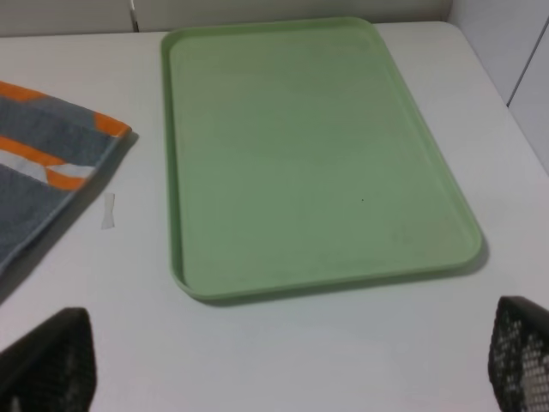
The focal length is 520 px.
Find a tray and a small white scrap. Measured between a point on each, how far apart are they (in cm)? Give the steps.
Tray: at (310, 178), depth: about 47.9 cm
Small white scrap: at (107, 223), depth: about 44.7 cm
Difference in the image plane: about 17.9 cm
Depth difference = 47.9 - 44.7 = 3.2 cm
Total distance = sqrt(difference in the image plane^2 + depth difference^2) = sqrt(17.9^2 + 3.2^2) = 18.2 cm
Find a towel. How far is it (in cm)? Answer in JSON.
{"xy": [56, 142], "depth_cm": 48.2}
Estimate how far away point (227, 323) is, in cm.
39.3
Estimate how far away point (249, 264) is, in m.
0.422
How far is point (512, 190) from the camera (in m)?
0.478
